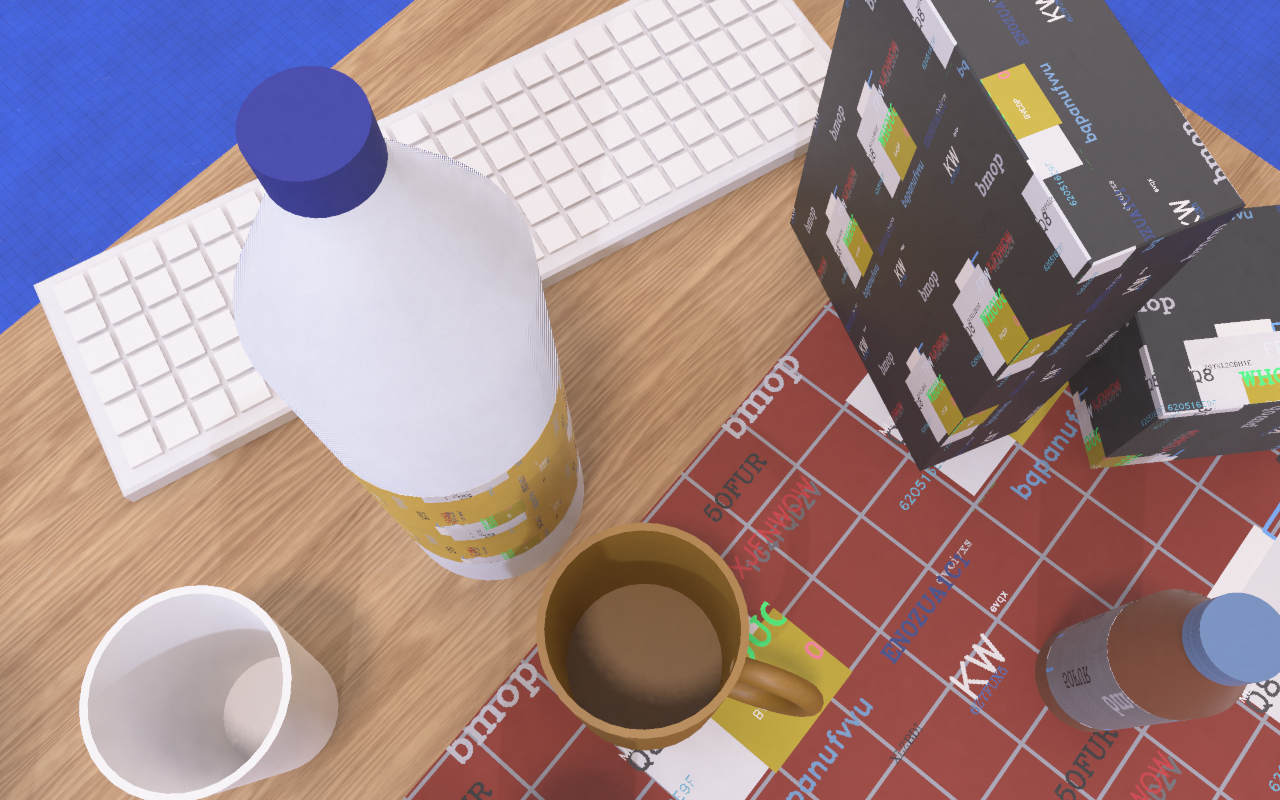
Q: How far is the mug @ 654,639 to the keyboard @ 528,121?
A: roughly 282 millimetres
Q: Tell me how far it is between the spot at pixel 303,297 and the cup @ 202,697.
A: Best guess: 278 millimetres.
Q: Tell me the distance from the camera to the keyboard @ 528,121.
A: About 585 millimetres from the camera.
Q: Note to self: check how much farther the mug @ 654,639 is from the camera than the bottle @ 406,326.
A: That's about 223 millimetres.
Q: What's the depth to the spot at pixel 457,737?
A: Roughly 492 millimetres.
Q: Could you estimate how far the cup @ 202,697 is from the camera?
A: Maybe 475 millimetres.
